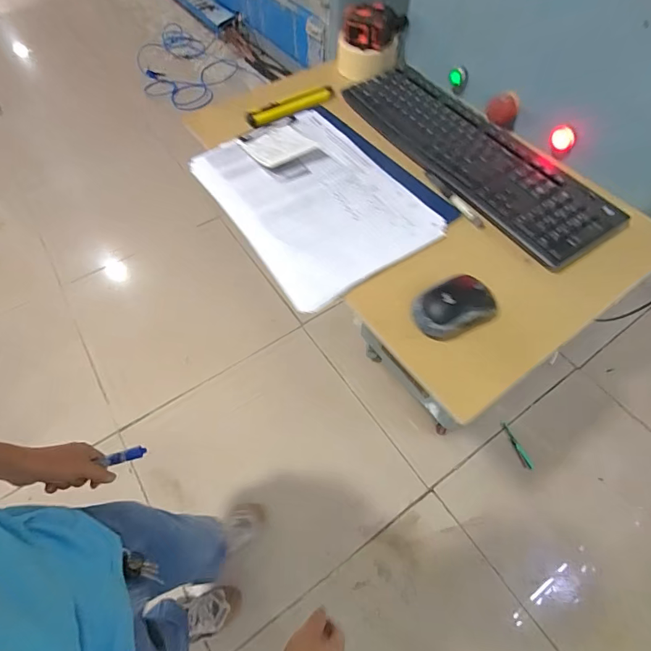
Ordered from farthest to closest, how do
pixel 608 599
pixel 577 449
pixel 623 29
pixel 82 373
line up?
pixel 82 373
pixel 577 449
pixel 608 599
pixel 623 29

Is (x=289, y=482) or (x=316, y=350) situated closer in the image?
(x=289, y=482)

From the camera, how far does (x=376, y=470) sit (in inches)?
54.01

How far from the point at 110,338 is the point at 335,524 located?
130.3 centimetres

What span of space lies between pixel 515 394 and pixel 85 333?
1.893 m

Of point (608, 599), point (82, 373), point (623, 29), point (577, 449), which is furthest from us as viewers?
point (82, 373)

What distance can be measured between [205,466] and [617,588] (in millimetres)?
1355

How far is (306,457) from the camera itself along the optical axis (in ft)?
4.726

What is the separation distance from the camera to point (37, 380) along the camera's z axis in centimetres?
160.6

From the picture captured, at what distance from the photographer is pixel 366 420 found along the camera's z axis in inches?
57.63

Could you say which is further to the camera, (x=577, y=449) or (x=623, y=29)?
(x=577, y=449)

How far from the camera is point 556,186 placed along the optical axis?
1.631ft

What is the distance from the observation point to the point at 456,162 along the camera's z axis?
52.3cm

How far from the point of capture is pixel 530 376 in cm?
148.1

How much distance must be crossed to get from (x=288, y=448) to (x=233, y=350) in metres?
0.474

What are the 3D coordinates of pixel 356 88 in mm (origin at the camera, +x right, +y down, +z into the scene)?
(48, -374, 609)

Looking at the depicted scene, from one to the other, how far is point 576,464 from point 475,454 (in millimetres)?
337

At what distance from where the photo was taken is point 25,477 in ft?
1.761

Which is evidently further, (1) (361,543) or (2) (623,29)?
(1) (361,543)

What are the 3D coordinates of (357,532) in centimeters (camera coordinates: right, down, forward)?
(10.4, 67.8, 126.1)

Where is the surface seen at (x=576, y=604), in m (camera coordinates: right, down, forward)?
(0.743, 0.825, 1.141)

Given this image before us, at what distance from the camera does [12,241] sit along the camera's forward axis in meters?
2.117

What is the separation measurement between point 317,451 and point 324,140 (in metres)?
1.157
